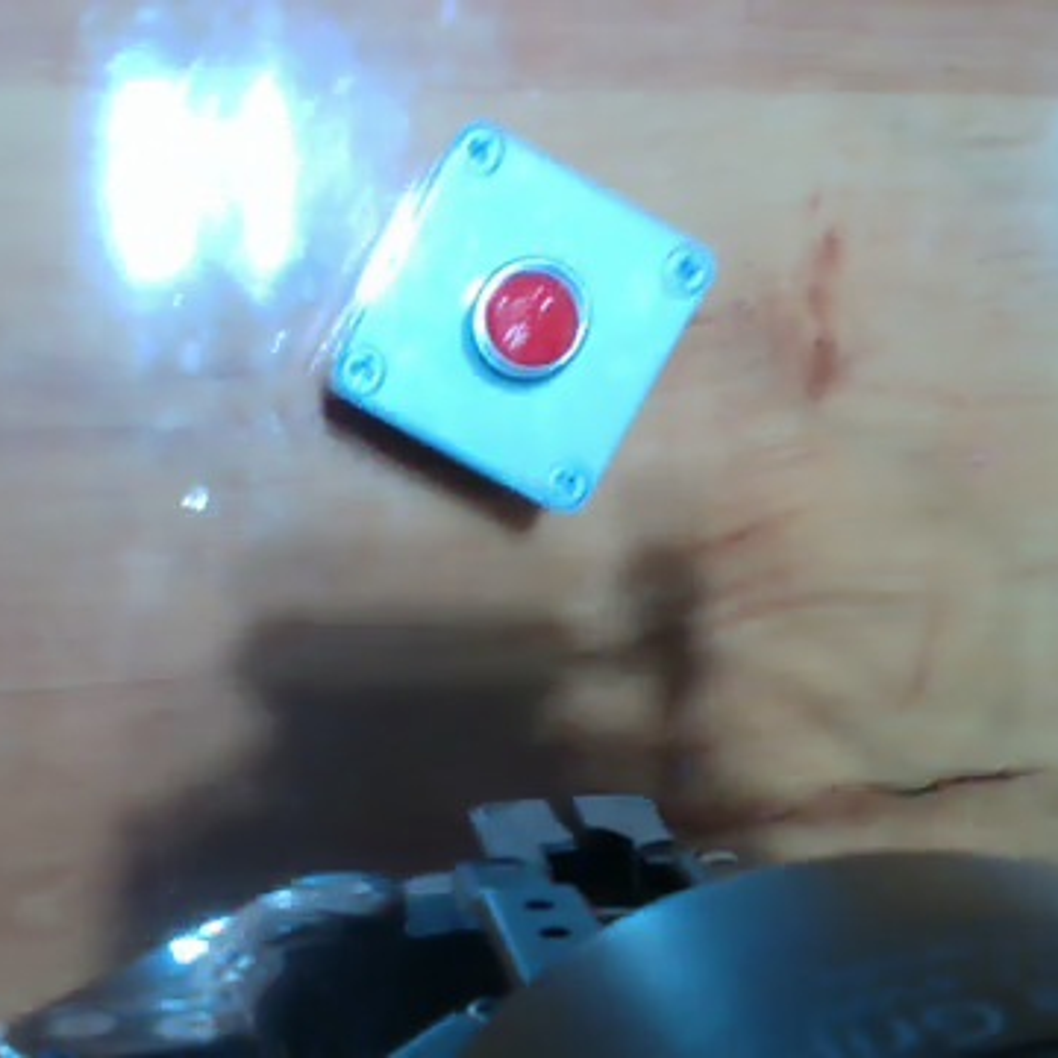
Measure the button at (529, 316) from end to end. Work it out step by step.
True size ≈ 2.8 cm
Edge pixels: (529, 263), (529, 377)
Size in the image = 377 − 263 = 114 px
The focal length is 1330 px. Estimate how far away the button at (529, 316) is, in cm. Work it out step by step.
Depth = focal length × true size ÷ size in the image = 1330 × 2.8 ÷ 114 = 32.7 cm
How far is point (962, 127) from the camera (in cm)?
41.8
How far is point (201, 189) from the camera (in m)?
0.407
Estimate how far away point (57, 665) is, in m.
0.422
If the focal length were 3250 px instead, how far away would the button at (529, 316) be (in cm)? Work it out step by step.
Depth = focal length × true size ÷ size in the image = 3250 × 2.8 ÷ 114 = 79.8 cm
